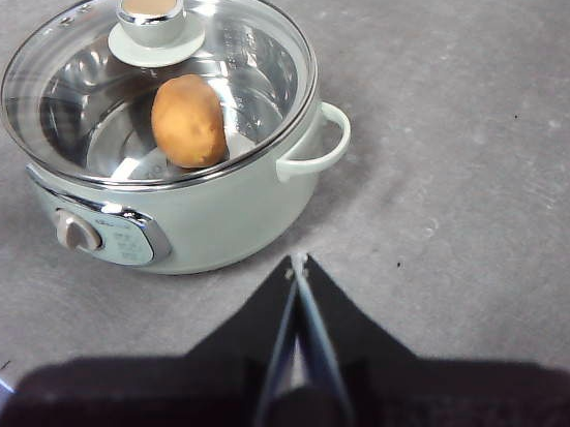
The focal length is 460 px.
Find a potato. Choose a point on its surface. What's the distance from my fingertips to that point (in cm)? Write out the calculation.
Where the fingertips would meet: at (297, 267), depth ≈ 13.4 cm
Potato: at (188, 122), depth ≈ 38.7 cm
Ahead = object depth − fingertip depth = 38.7 − 13.4 = 25.3 cm
Right of the fingertips ≈ -9.0 cm
Down from the fingertips ≈ -7.2 cm
Distance = √(ahead² + right² + down²) = √(25.3² + (-9.0)² + (-7.2)²) = 27.8 cm
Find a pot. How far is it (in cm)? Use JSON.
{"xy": [217, 211], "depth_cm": 33.0}
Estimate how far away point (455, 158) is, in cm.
48.8
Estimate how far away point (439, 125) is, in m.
0.519
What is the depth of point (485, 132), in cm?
50.9
